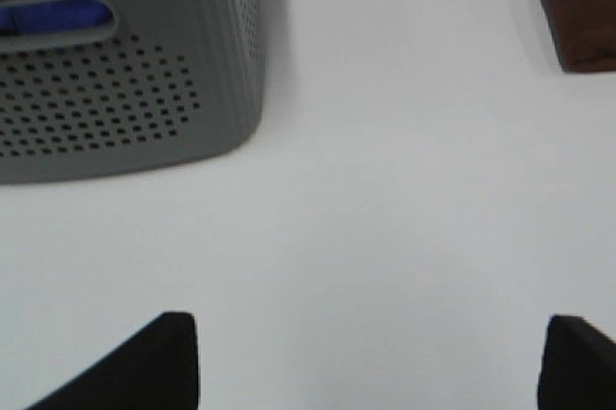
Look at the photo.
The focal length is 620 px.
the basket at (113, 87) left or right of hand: Left
